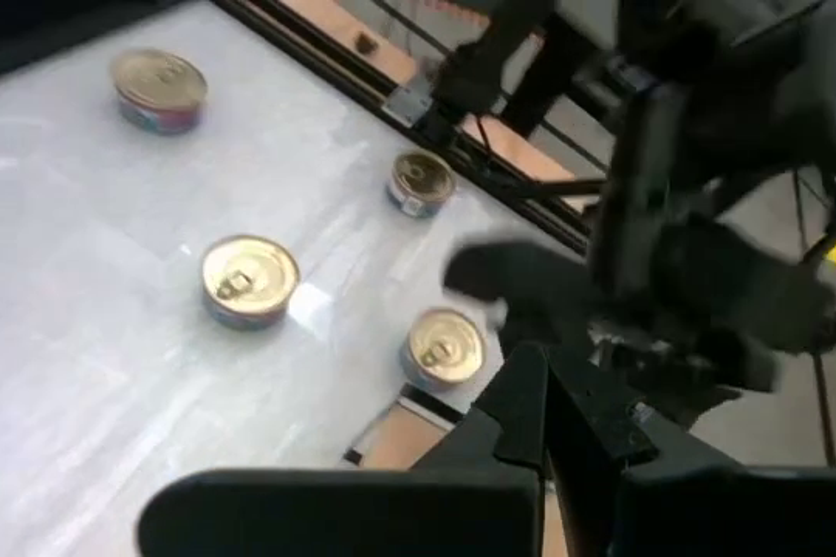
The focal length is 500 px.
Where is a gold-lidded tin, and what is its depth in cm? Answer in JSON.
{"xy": [420, 183], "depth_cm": 65.4}
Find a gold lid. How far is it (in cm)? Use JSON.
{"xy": [248, 265], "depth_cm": 47.5}
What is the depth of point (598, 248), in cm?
23.8
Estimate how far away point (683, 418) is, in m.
0.259
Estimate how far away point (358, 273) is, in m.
0.580
